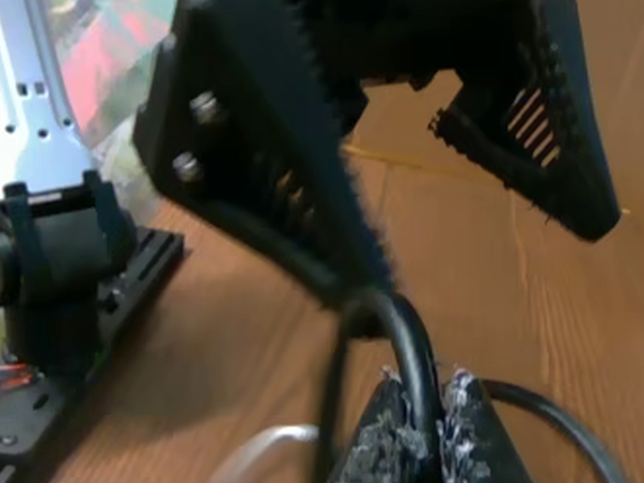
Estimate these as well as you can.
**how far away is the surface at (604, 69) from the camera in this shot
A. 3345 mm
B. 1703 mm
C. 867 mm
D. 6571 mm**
C

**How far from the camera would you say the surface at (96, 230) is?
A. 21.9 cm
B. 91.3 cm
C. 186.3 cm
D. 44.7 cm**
D

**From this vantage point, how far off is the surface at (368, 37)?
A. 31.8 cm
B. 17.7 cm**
B

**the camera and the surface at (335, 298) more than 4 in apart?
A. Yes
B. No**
A

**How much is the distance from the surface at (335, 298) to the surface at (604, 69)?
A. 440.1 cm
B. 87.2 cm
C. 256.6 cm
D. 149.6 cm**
B

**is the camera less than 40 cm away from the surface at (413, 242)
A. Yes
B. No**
B

